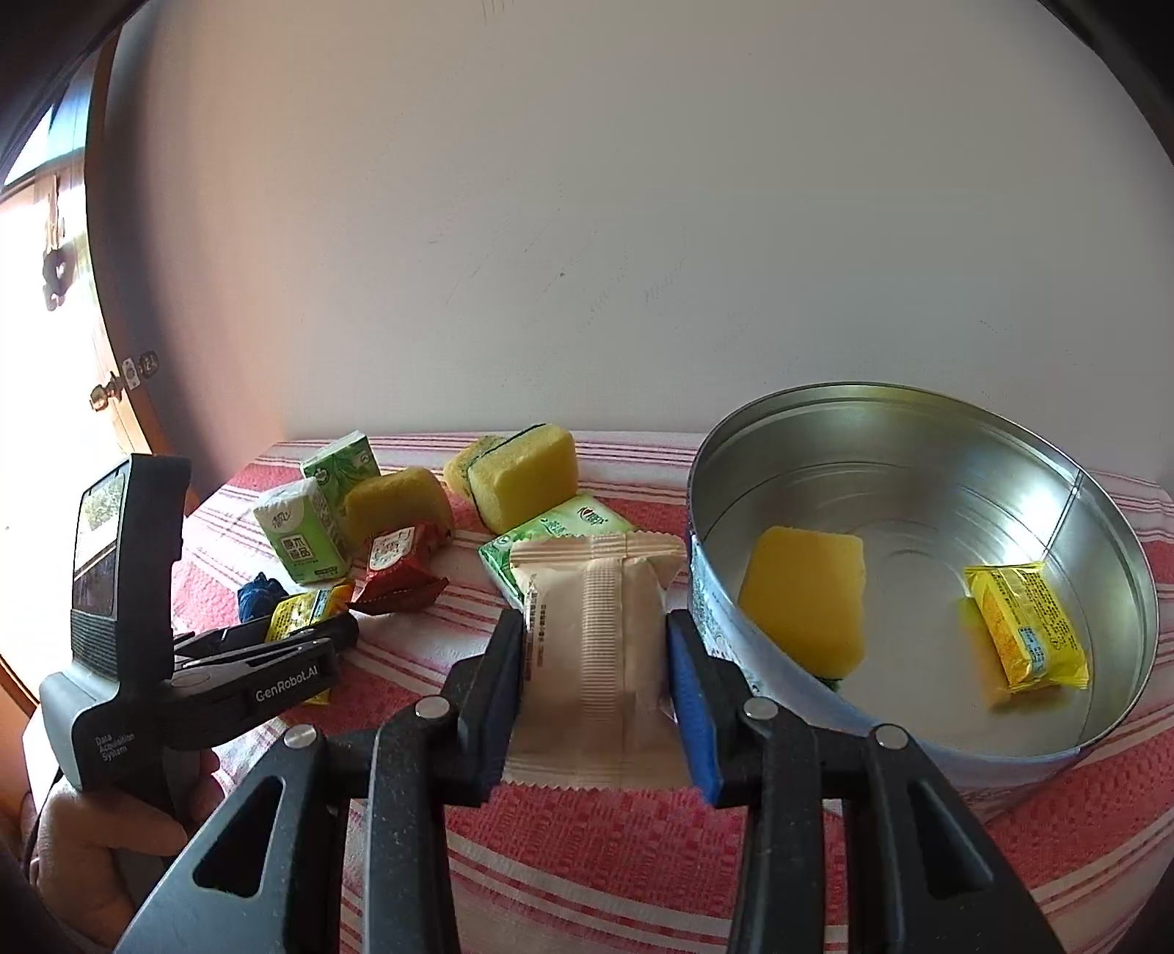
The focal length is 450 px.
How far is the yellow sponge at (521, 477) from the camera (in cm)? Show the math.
Actual size: about 7.1 cm
Edges: (474, 502), (575, 450)
Apparent size = sqrt((575 - 474)^2 + (502 - 450)^2) = 114 px
Distance from the camera = focal length * actual size / apparent size = 450 * 7.1 / 114 = 28.0 cm
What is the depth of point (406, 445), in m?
0.434
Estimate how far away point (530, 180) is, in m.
0.287
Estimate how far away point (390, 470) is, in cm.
39.7
